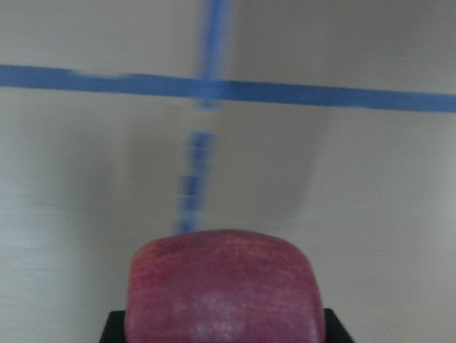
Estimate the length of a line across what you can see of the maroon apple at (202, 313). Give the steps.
Physical span ≈ 6.3 cm
Edges: (127, 313), (322, 313)
Span in pixels = 322 - 127 = 195 px
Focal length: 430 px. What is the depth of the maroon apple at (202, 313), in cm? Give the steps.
Distance = focal length · physical span / span in pixels = 430 · 6.3 / 195 = 13.9 cm
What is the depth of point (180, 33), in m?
0.201
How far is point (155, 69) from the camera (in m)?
0.205
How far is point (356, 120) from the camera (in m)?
0.224
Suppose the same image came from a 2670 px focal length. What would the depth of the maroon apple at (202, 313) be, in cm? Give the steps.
Distance = focal length · physical span / span in pixels = 2670 · 6.3 / 195 = 86.3 cm
